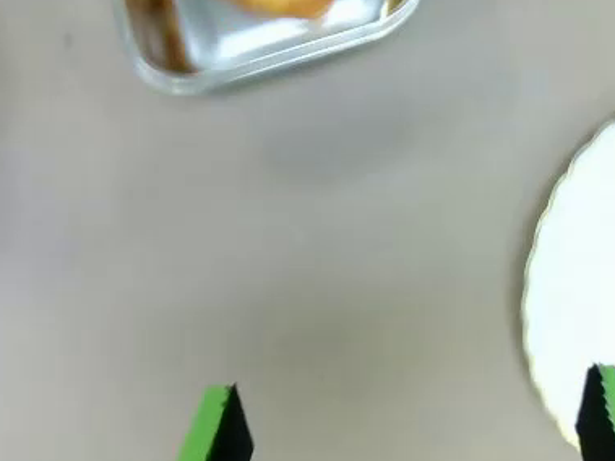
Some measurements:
- Camera distance of the spot at 4,417 (millimeters)?
= 318
- Please report the distance between the lens and the spot at 145,49. I need it in millimeters.
= 241
- How far is the spot at 117,379 from me, looking through this camera (millimeters)?
= 307
